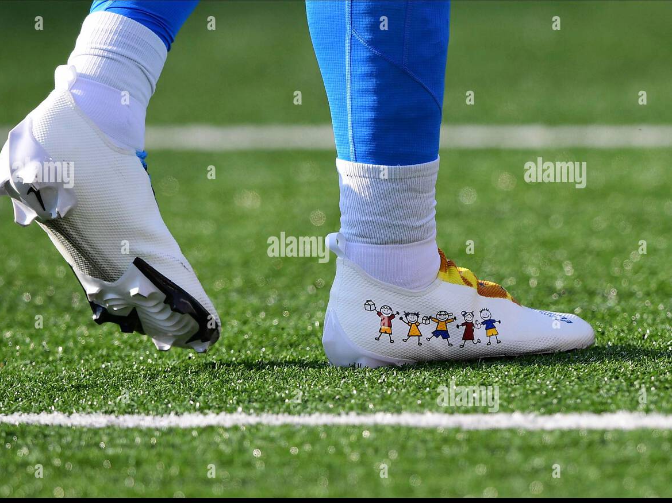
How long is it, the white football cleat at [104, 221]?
Estimated 1.0 feet.
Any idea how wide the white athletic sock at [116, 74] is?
0.3 feet, roughly.
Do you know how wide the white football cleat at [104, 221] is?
I'd put it at 0.4 feet.
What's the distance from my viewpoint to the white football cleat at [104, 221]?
Roughly 4.9 feet.
